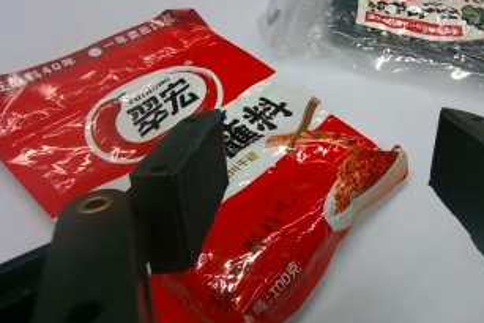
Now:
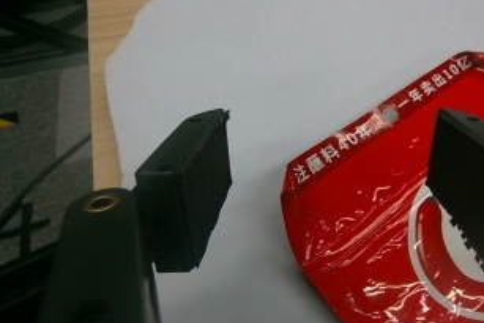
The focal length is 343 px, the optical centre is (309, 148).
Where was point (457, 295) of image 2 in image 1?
[116, 151]
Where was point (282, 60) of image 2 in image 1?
[34, 32]
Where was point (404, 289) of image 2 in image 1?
[72, 150]
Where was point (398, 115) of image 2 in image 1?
[101, 52]
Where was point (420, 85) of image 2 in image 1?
[126, 33]
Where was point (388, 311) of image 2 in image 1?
[55, 164]
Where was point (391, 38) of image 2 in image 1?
[134, 14]
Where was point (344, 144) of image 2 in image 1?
[48, 69]
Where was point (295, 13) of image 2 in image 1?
[58, 3]
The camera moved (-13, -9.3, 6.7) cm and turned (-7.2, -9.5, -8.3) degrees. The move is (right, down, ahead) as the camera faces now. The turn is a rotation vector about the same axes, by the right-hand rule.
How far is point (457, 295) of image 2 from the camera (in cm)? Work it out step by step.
Same point in image 1: (116, 151)
Lens distortion: small
With the camera's turn undone = (116, 151) rotated by (7.2, 9.5, 8.3) degrees = (188, 87)
Shift in x = 188 − 457 = -269 px
Pixels from centre = 188 − 309 = -121 px
Depth = (focal length × move right − pixels from centre × move ahead) / shift = (343 × (-13) − (-121) × 6.7) / (-269) = (-4459 − (-810.7)) / (-269) = -3648.3 / (-269) = 13.6 cm
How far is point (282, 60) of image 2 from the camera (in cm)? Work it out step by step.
Same point in image 1: (34, 32)
Lens distortion: small
With the camera's turn undone = (34, 32) rotated by (7.2, 9.5, 8.3) degrees = (126, -36)
Shift in x = 126 − 282 = -156 px
Pixels from centre = 126 − 309 = -183 px
Depth = (focal length × move right − pixels from centre × move ahead) / shift = (343 × (-13) − (-183) × 6.7) / (-156) = (-4459 − (-1226.1)) / (-156) = -3232.9 / (-156) = 20.7 cm
